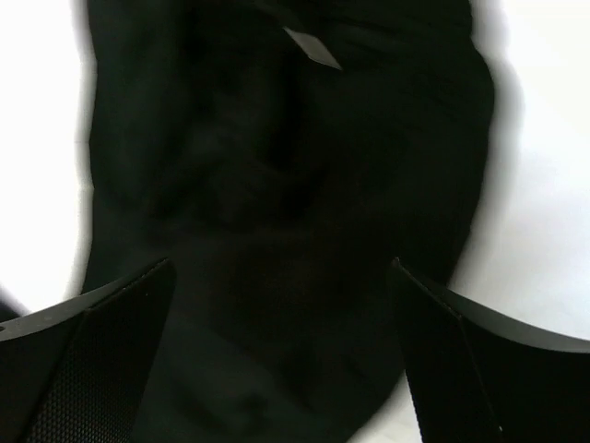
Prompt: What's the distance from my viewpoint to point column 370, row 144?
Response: Approximately 8.2in

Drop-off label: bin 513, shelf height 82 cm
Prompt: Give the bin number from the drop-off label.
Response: Bin 513

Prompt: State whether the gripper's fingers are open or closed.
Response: Open

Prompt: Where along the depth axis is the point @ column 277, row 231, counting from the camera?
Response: Approximately 8.5in

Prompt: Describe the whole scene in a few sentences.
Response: A dark, blurry item that looks like black fabric lies on a bright white surface, with a small pale sliver showing near the top. Two dark gripper fingers reach in from the lower left and lower right.

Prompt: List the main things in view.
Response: Dark fabric-like item, white surface, two gripper fingers

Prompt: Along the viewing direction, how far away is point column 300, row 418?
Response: Approximately 10.0in

